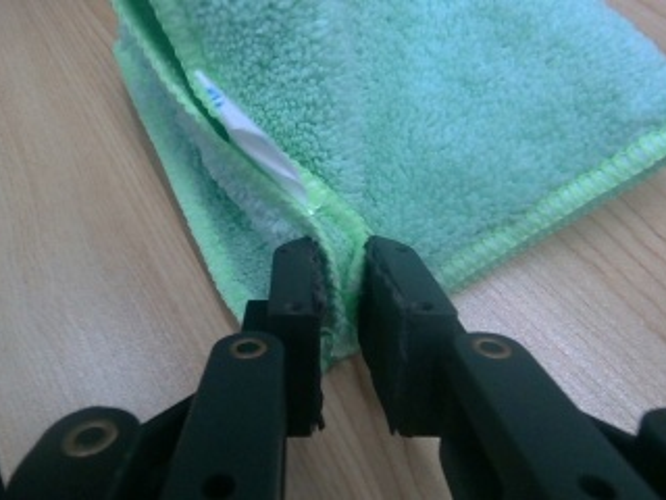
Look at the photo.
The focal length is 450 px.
From where the camera stands, is the point at 125,98 or the point at 631,186 closer?
The point at 631,186
How far does the white label near 250,134 sit from the cloth near 442,115? [cm]
4.8 cm
Find the distance between the point at 458,105 and the point at 504,186. [cm]
2.6 cm
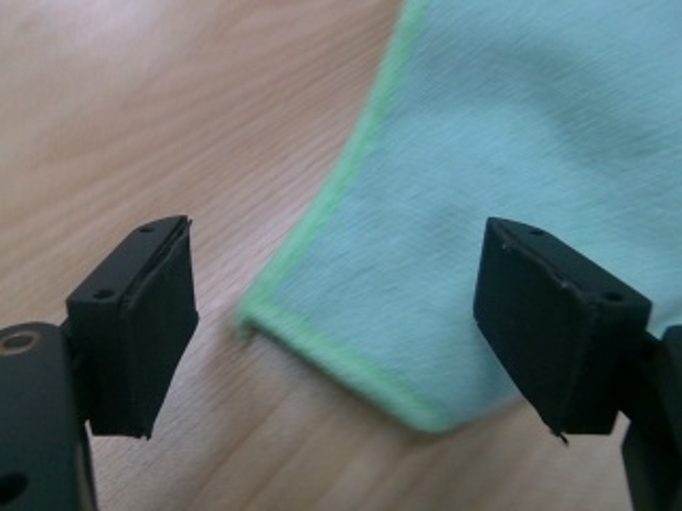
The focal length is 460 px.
From where the camera stands, is the point at 335,477 or the cloth near 538,137 closer?
The point at 335,477
How far does the cloth near 538,137 sit from the point at 69,73? [cm]
15.7 cm
Find the distance between the point at 465,365 and the point at 335,477. [cm]
4.3 cm
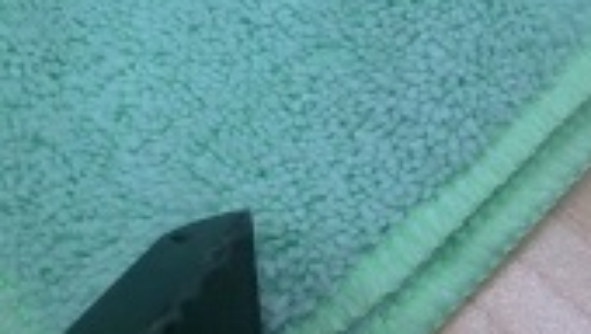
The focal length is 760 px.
How far does the point at 144,92 sit from the point at 359,137? [cm]
3.1 cm
Find the distance between the point at 484,252 and the point at 154,36. [cm]
5.6 cm
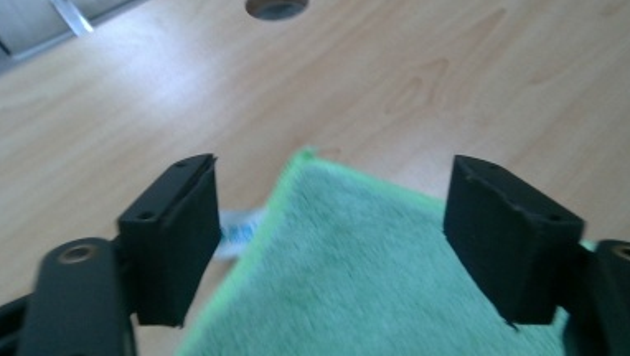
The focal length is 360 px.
How far does the folded green towel near 373,276 sit from the point at 456,350? [cm]
4.3 cm
Find the distance between the point at 221,61 and the point at 319,137. [cm]
9.5 cm
